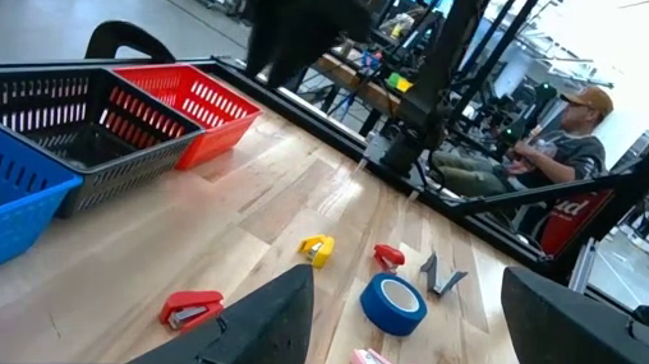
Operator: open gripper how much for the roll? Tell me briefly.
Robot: Around 2.3 in across.
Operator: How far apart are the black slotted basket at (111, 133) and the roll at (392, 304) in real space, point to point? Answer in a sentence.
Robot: It's about 12.3 in.
